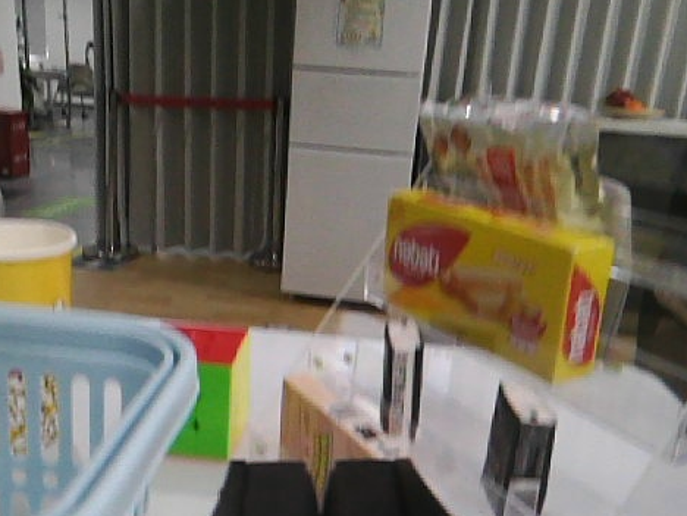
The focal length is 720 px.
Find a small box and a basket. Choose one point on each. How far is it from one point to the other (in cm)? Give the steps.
Small box: at (213, 431), depth ~ 63.4 cm
Basket: at (11, 431), depth ~ 43.2 cm
Difference in the image plane ~ 9.9 cm
Depth difference = 63.4 - 43.2 = 20.2 cm
Straight-line distance = sqrt(difference in the image plane**2 + depth difference**2) = sqrt(9.9**2 + 20.2**2) = 22.5 cm
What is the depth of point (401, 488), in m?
0.10
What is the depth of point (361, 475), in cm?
11.0
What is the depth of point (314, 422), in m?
0.57
